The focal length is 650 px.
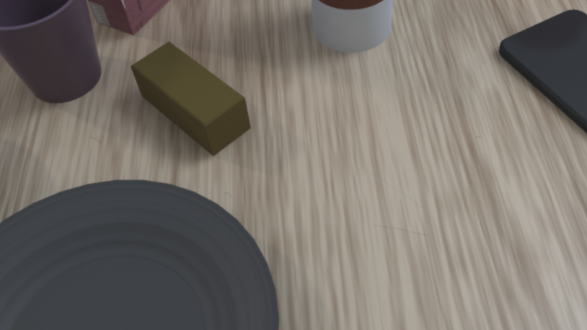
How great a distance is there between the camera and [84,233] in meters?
0.388

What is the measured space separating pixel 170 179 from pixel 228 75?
0.324ft

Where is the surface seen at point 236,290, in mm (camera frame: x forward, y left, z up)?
(354, 31, -69)

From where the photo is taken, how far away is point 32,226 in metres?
0.384

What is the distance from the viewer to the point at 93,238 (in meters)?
0.388

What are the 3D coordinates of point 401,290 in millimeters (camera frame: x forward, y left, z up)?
(362, -60, -70)

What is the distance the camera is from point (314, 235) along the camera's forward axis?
388 millimetres

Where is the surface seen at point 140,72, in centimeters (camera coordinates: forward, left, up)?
(44.0, 10.3, 6.3)

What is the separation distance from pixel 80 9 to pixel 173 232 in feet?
0.544

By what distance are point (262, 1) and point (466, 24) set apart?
0.535 ft

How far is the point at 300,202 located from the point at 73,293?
0.472 ft

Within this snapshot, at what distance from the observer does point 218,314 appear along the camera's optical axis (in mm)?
353

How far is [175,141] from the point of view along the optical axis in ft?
1.451

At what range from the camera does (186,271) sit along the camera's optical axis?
14.68 inches

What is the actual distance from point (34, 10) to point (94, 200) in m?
0.171

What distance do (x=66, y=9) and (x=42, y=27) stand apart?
0.019 m

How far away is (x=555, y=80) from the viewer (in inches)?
17.29

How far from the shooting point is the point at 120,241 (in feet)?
1.270
